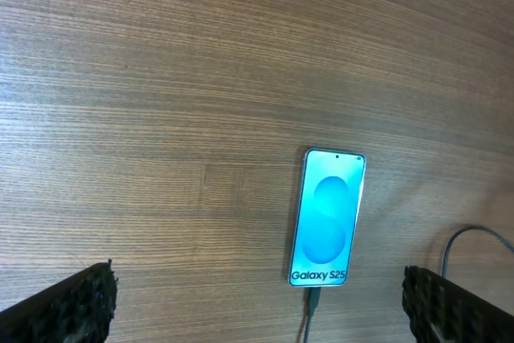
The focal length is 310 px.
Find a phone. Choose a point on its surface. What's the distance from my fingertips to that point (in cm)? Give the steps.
Where the fingertips would meet: at (262, 281), depth ≈ 9.5 cm
Phone: at (333, 168), depth ≈ 31.8 cm
Ahead = object depth − fingertip depth = 31.8 − 9.5 = 22.3 cm
Right of the fingertips ≈ 7.1 cm
Down from the fingertips ≈ -3.8 cm
Total distance = √(ahead² + right² + down²) = √(22.3² + 7.1² + (-3.8)²) = 23.7 cm
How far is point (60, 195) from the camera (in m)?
0.254
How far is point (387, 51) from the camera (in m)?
0.330
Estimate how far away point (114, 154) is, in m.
0.263
